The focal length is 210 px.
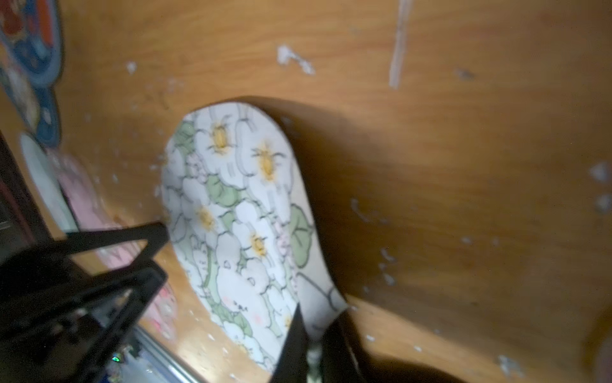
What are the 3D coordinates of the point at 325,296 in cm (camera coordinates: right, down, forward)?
(0.7, 3.6, 7.8)

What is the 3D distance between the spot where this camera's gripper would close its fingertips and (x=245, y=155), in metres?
0.073

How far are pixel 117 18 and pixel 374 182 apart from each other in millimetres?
172

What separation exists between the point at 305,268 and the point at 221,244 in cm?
7.8

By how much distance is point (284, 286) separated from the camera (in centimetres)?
11.6

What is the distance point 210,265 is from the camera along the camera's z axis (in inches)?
6.03

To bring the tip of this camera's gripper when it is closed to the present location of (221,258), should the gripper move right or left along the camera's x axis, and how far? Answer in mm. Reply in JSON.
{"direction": "left", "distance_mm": 58}

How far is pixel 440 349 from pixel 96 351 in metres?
0.161

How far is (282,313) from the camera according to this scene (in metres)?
0.125

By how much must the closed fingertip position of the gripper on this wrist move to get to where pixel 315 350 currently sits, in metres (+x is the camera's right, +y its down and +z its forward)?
(0.002, 0.001, -0.020)

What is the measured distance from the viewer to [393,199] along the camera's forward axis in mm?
78

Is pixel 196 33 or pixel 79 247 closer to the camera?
pixel 196 33

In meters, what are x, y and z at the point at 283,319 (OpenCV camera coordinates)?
(-0.014, 0.071, 0.126)

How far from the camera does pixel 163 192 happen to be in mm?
158

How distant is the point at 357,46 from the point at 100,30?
0.574 feet

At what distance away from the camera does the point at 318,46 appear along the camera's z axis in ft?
0.246

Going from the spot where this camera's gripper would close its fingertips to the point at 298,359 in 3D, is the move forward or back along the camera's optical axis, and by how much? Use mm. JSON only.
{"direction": "back", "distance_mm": 30}

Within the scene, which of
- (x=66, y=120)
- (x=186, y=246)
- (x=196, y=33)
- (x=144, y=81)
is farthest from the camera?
(x=66, y=120)

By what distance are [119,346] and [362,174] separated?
150 millimetres

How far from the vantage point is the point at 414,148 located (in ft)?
0.229

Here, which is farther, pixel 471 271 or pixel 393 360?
pixel 393 360

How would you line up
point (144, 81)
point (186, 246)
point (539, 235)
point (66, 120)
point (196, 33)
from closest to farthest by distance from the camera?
point (539, 235) → point (196, 33) → point (144, 81) → point (186, 246) → point (66, 120)

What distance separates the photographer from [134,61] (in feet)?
0.428

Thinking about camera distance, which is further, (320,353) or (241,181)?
(241,181)

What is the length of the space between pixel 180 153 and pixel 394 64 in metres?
0.124

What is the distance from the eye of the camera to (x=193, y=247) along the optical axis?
158 millimetres

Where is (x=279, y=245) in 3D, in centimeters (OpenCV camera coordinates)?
(-1.4, 2.6, 10.8)
